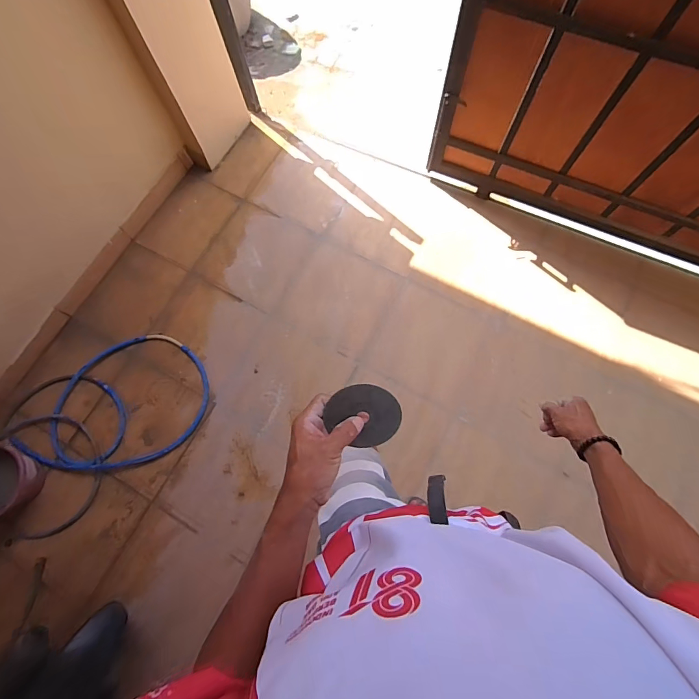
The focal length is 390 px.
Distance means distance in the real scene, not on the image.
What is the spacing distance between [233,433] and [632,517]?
3.866ft

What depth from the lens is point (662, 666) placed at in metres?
0.206

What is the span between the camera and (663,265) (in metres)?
1.438

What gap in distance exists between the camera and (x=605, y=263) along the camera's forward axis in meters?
1.510

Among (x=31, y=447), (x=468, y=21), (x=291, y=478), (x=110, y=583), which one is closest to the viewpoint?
(x=291, y=478)

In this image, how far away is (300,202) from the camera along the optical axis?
1600mm

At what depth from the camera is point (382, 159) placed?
164.8 cm

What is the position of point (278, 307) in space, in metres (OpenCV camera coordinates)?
(-0.266, -0.159, 1.469)

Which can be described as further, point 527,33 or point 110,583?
point 110,583

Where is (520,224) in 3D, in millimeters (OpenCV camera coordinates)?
(702, -511, 1598)

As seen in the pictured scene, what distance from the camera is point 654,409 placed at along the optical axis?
1296mm

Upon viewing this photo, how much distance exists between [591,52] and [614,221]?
2.000 ft

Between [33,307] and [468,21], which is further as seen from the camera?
[33,307]

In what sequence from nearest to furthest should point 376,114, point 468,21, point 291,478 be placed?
point 291,478 < point 468,21 < point 376,114

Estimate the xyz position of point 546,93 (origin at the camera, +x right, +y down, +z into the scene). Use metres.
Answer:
(0.600, -0.778, 1.186)

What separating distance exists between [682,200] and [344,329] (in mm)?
1187

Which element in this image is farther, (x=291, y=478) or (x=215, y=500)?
(x=215, y=500)

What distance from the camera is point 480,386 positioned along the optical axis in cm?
140.6

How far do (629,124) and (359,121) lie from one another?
1.024 m

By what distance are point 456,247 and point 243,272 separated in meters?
0.839

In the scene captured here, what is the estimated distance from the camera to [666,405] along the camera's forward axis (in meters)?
1.286

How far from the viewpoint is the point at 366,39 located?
1.915 m

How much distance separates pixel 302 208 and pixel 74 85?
790mm
